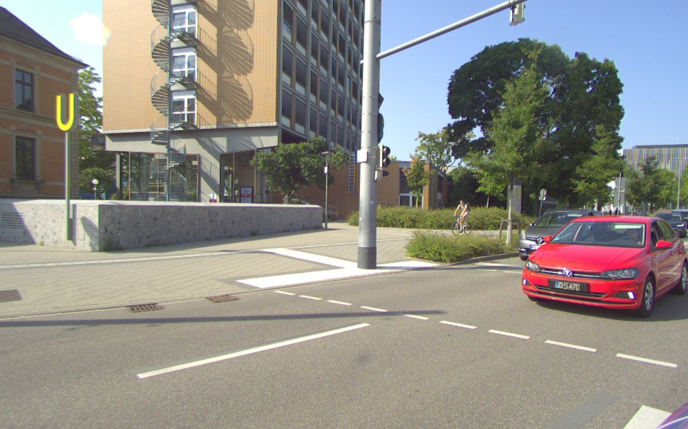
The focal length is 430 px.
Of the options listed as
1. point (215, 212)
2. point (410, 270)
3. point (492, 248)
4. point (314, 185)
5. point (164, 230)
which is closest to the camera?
point (410, 270)

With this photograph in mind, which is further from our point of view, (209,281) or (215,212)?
(215,212)

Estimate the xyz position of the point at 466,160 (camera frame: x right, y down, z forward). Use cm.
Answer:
(462, -198, 1653)

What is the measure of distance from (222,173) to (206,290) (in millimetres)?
30397

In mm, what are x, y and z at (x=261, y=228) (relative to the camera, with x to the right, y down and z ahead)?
(-3768, 623, 19359)

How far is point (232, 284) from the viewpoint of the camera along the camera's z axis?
8.63 meters

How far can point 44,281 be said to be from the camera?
8025 mm

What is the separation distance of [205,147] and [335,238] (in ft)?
75.1

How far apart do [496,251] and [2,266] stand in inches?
554

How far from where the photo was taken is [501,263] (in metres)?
12.6

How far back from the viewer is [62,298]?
694 cm

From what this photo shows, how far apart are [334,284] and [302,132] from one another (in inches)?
1275

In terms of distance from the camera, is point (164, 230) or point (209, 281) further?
point (164, 230)

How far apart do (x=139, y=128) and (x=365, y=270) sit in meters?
34.3

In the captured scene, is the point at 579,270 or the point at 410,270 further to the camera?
the point at 410,270

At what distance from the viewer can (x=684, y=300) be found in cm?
750

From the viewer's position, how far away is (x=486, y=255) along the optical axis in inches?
546

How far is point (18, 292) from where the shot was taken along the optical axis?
719cm

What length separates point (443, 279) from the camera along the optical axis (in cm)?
963

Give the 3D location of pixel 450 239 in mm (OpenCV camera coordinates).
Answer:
(3365, 766, 13831)

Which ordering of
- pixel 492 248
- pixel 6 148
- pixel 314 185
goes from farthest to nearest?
pixel 314 185 → pixel 6 148 → pixel 492 248

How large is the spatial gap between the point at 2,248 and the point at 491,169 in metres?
16.6

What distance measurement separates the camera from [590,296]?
659 centimetres
